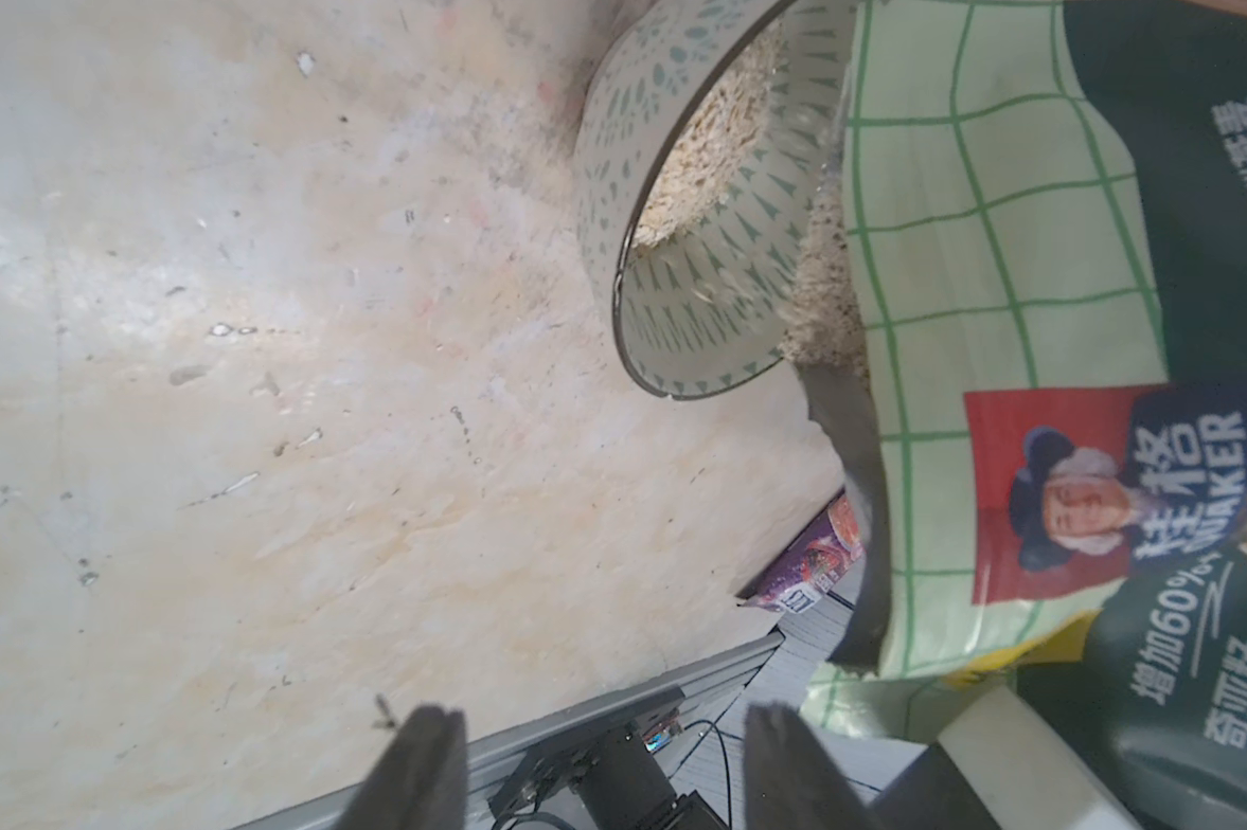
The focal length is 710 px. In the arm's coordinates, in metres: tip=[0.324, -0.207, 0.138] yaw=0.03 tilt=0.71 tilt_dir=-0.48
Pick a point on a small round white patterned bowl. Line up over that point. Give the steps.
Small round white patterned bowl: at (697, 291)
Spot straight below the gripper: (263, 231)
Offset right in the picture ≈ 0.112 m
Offset up in the picture ≈ -0.054 m
Picture right, in the arm's axes = (cos(yaw), sin(yaw)) = (cos(0.03), sin(0.03)) = (1.000, 0.030)
Picture up, in the arm's axes = (-sin(yaw), cos(yaw)) = (-0.030, 1.000)
Move = offset right * picture right + offset up * picture up = 0.112 * (1.000, 0.030) + (-0.054) * (-0.030, 1.000) = (0.114, -0.051) m
New position = tip + move = (0.324, -0.207) + (0.114, -0.051) = (0.438, -0.258) m
Length of the move = sqrt(0.114^2 + (-0.051)^2) = 0.125 m
Lined up already (within 0.02 m)? 0.125 >= 0.02, so no
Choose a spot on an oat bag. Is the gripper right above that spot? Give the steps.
Oat bag: at (1212, 212)
Spot straight below the gripper: (263, 231)
Offset right in the picture ≈ 0.129 m
Offset up in the picture ≈ 0.028 m
Picture right, in the arm's axes = (cos(yaw), sin(yaw)) = (cos(0.03), sin(0.03)) = (1.000, 0.030)
Picture up, in the arm's axes = (-sin(yaw), cos(yaw)) = (-0.030, 1.000)
Move = offset right * picture right + offset up * picture up = 0.129 * (1.000, 0.030) + 0.028 * (-0.030, 1.000) = (0.128, 0.032) m
New position = tip + move = (0.324, -0.207) + (0.128, 0.032) = (0.452, -0.175) m
Length of the move = sqrt(0.128^2 + 0.032^2) = 0.132 m
Lined up (within 0.02 m)? 0.132 >= 0.02, so no
